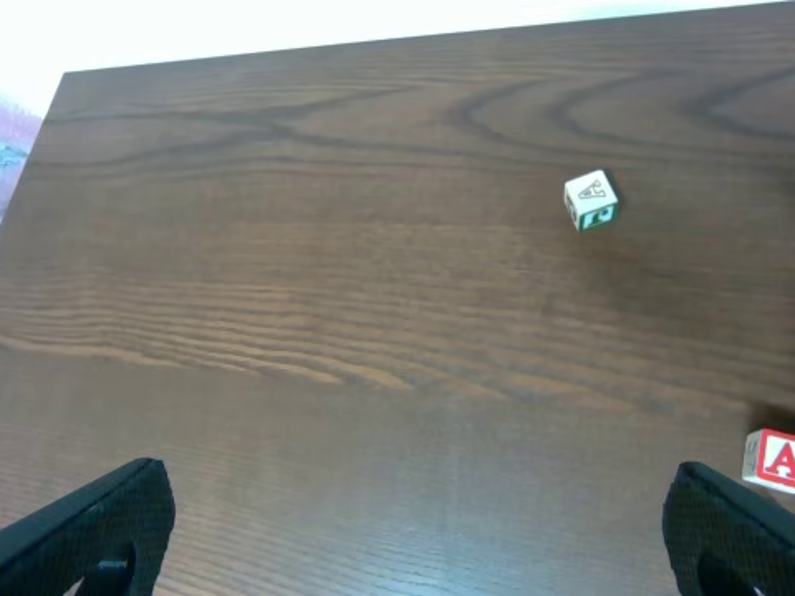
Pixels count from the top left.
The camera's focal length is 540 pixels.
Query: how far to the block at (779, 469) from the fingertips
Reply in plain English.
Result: About 0.311 m straight-line.
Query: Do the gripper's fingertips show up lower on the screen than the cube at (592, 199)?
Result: Yep.
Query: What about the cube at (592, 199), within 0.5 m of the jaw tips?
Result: Yep.
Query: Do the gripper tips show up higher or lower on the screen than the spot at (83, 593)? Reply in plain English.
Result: In the frame, the gripper tips appear higher than the spot at (83, 593).
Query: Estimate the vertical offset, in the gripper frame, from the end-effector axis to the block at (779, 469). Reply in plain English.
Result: The gripper should go 0.154 m down.
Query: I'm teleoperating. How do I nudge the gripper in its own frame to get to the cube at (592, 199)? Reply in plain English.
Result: Shift 0.132 m right, 0.037 m down and 0.319 m forward.
